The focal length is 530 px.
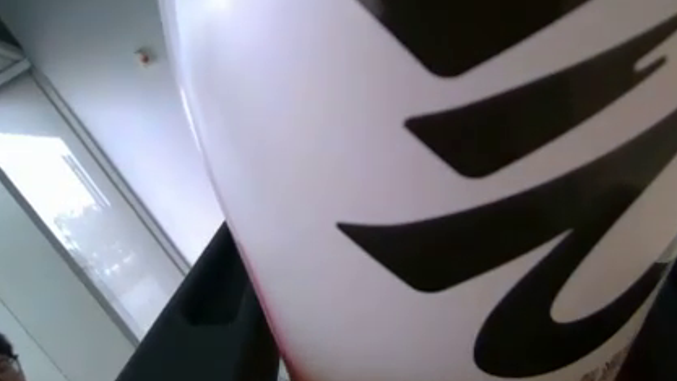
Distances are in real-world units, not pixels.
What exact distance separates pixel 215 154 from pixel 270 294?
2.2cm

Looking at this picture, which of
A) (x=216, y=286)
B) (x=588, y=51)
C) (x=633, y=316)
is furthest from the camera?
(x=216, y=286)

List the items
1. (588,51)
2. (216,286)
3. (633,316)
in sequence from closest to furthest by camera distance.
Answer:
1. (588,51)
2. (633,316)
3. (216,286)

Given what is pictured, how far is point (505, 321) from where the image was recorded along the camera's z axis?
0.06 m

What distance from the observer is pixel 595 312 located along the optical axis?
0.06 meters

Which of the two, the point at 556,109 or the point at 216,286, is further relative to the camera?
the point at 216,286

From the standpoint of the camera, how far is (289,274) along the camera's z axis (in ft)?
0.22

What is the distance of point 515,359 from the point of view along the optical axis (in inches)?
2.60

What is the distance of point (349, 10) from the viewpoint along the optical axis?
0.151ft

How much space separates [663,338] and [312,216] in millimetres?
56

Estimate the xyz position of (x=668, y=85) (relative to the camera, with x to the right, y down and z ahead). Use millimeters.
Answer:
(32, -10, 47)

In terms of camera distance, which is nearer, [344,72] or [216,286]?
[344,72]

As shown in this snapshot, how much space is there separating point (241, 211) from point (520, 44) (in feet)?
0.13

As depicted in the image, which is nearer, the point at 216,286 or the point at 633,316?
the point at 633,316

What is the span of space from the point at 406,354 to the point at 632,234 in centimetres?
3.1

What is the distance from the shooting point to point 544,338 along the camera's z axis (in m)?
0.06

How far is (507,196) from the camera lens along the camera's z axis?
0.05m

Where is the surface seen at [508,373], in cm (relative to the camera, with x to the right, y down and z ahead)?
(2.3, 2.4, 6.8)

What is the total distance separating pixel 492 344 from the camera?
0.06 m

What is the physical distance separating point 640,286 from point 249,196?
50mm

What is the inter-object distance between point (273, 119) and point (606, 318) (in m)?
0.05

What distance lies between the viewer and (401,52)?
0.153 ft

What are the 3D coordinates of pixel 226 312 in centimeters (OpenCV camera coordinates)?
(-1.8, 2.0, 8.9)
